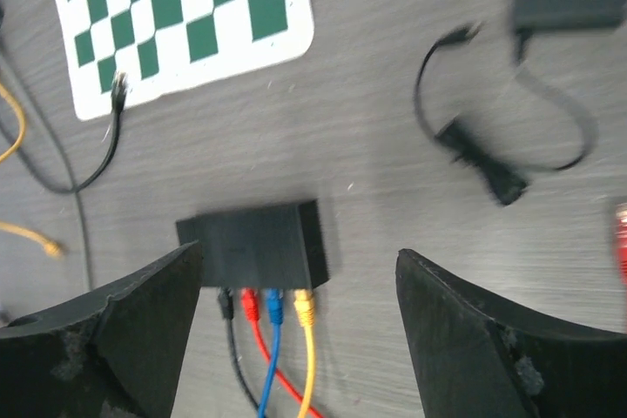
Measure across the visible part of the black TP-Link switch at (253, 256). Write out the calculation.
Actual size ≈ 6.6 cm
Endpoints: (248, 208), (257, 288)
Size in pixels = √((257 - 248)² + (288 - 208)²) = 81 px
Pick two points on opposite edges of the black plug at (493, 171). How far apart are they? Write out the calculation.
Actual size ≈ 6.0 cm
Endpoints: (446, 126), (519, 197)
Size in pixels = √((519 - 446)² + (197 - 126)²) = 102 px
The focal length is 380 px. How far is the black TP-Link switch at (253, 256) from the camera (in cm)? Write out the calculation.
Distance = focal length · actual size / size in pixels = 380 · 6.6 / 81 = 31.0 cm
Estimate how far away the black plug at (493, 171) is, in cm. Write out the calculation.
Distance = focal length · actual size / size in pixels = 380 · 6.0 / 102 = 22.4 cm
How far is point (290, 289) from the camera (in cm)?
29.6
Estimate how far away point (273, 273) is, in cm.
30.1
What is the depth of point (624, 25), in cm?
19.0
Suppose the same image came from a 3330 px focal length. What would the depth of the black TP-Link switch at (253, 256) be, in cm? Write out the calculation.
Distance = focal length · actual size / size in pixels = 3330 · 6.6 / 81 = 271.3 cm
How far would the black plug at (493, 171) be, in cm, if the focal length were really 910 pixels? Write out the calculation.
Distance = focal length · actual size / size in pixels = 910 · 6.0 / 102 = 53.5 cm
